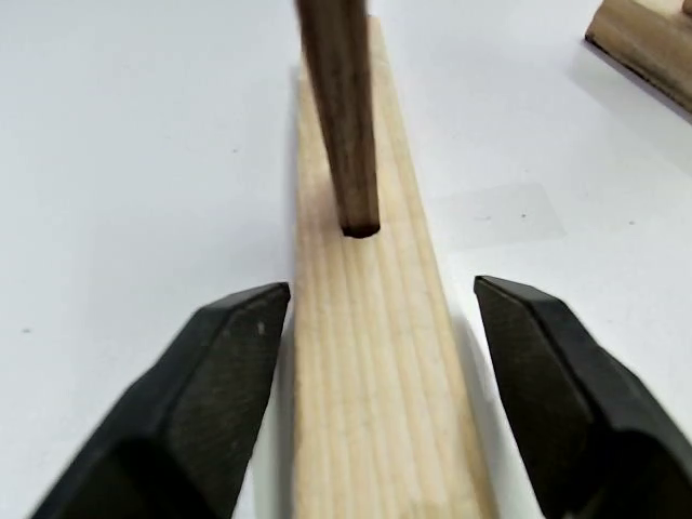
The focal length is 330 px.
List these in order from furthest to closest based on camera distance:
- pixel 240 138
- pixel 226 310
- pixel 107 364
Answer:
pixel 240 138 → pixel 107 364 → pixel 226 310

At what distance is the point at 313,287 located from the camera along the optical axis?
9.3cm

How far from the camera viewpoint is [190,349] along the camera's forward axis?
61 mm

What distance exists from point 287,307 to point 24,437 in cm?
8.6

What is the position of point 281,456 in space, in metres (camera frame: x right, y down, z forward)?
(-0.023, 0.052, 0.094)

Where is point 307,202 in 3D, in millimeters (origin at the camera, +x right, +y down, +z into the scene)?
(-17, -24, 107)

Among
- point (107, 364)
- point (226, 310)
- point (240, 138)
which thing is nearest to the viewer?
point (226, 310)

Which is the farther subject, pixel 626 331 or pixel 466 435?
pixel 626 331

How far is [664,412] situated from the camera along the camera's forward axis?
0.054 m

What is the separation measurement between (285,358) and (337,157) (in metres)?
0.061

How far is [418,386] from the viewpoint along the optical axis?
0.254 feet

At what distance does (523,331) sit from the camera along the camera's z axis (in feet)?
0.237

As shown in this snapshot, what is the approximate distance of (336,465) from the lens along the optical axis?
7.0 centimetres

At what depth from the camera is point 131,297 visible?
11.9 centimetres

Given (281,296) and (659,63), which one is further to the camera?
(659,63)

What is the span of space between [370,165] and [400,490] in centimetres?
7.4

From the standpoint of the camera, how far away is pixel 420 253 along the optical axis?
0.326 ft

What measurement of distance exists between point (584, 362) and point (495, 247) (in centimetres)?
7.8

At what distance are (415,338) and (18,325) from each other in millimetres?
135

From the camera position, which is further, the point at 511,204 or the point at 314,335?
the point at 511,204

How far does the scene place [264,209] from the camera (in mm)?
137

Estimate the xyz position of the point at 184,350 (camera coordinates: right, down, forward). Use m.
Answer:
(-0.033, 0.014, 0.061)

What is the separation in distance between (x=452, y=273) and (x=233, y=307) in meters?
0.079
